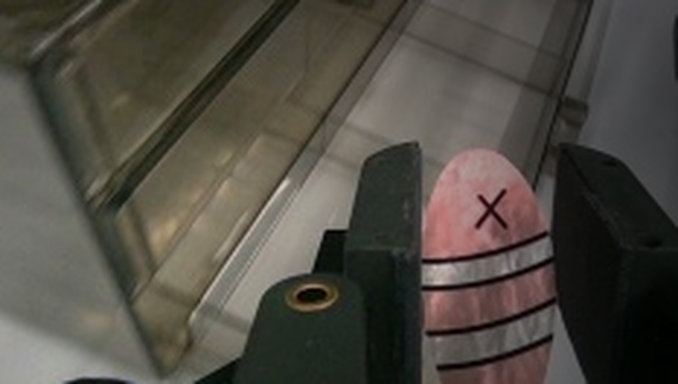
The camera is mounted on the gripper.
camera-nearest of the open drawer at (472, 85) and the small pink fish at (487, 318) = The small pink fish.
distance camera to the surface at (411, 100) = 9.1 inches.
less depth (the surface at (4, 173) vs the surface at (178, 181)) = The surface at (4, 173).
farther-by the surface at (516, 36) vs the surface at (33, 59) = 6.6 inches.
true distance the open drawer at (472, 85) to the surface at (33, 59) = 6.9 inches.
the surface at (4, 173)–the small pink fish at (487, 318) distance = 3.2 inches.
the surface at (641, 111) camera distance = 9.2 inches.
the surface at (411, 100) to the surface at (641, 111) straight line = 3.7 inches.
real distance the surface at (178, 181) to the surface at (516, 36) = 6.8 inches.
